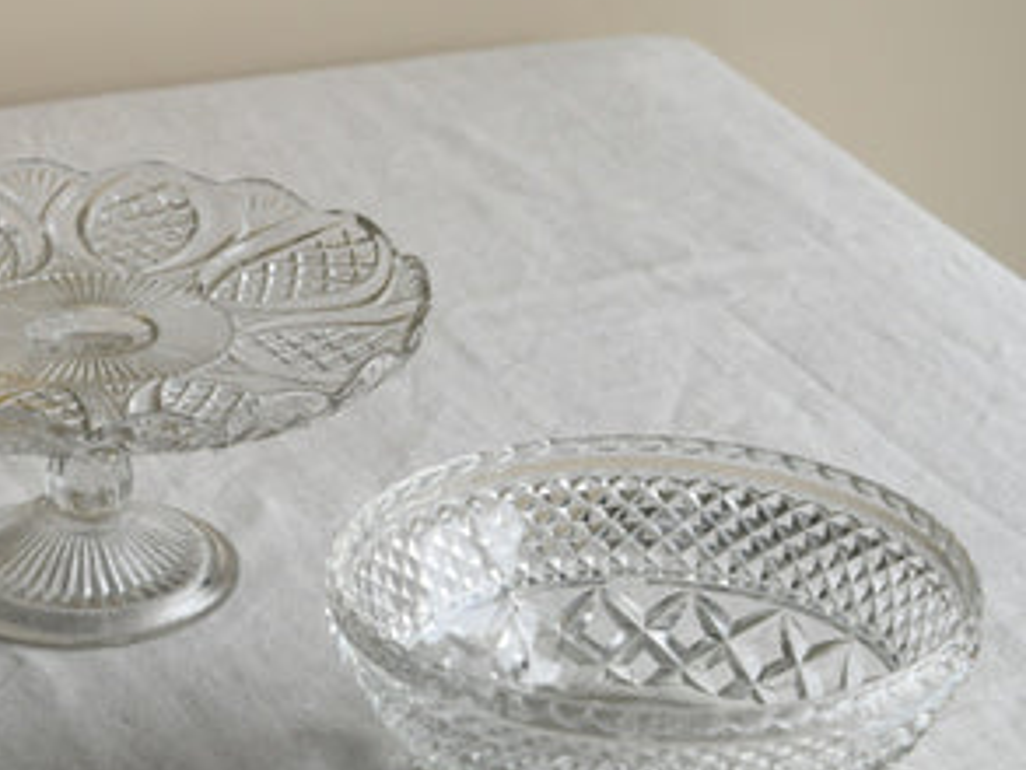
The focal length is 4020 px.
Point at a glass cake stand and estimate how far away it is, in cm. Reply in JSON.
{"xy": [89, 358], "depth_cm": 132.9}
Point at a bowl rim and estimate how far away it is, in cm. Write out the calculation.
Position in the image: (642, 708)
Opposite edges: (334, 561), (978, 610)
Apparent size = sqrt((978 - 334)^2 + (610 - 561)^2) = 646 px
Real size ≈ 19.5 cm
Distance = focal length * real size / apparent size = 4020 * 19.5 / 646 = 121.3 cm
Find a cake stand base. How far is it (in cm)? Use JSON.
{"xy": [82, 575], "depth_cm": 131.0}
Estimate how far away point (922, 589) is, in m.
1.228
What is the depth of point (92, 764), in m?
1.227
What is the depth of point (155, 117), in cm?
169.2
